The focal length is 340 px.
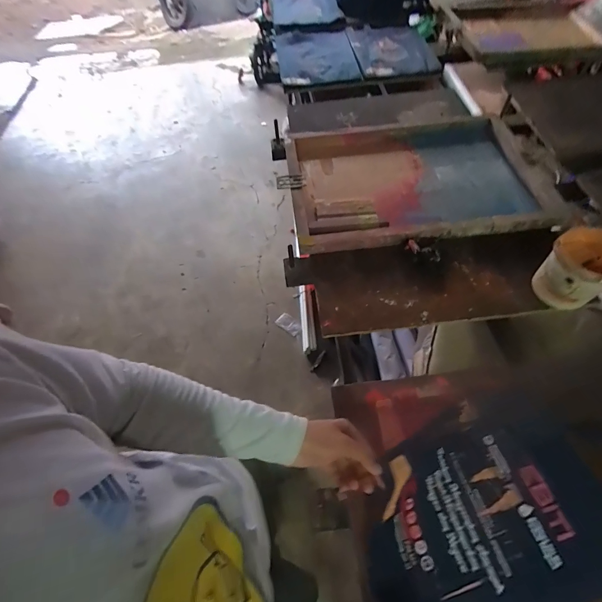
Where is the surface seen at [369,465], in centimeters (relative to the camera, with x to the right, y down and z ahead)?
(8.8, 21.3, 43.4)

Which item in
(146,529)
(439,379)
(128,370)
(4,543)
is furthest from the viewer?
(439,379)

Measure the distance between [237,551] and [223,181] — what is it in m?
2.41

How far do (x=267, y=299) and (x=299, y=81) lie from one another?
1015 mm

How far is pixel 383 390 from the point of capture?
25.36 inches

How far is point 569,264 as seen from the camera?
645mm

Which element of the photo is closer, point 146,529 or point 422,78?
point 146,529

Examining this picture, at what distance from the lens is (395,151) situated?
40.97 inches

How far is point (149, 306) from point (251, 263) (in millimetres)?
606

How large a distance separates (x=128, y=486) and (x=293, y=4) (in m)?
2.42

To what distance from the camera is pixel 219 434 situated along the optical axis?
41.9 cm

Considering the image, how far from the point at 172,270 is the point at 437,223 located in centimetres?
157.3

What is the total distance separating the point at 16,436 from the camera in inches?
7.30

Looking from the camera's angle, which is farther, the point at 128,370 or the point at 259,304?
the point at 259,304

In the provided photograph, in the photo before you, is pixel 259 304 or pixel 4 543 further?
pixel 259 304

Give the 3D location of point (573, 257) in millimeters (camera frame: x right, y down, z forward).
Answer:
(536, -86, 662)

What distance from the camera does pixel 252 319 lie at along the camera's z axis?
5.916 feet

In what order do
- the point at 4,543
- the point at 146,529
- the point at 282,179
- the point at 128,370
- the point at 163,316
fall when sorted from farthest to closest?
1. the point at 163,316
2. the point at 282,179
3. the point at 128,370
4. the point at 146,529
5. the point at 4,543

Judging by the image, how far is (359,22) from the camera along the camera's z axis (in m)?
1.57

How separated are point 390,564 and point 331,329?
0.40 meters

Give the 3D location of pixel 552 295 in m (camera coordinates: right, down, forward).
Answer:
(0.523, -0.011, 0.699)

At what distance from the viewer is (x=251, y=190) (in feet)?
7.54

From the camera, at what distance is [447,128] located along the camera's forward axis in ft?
3.50
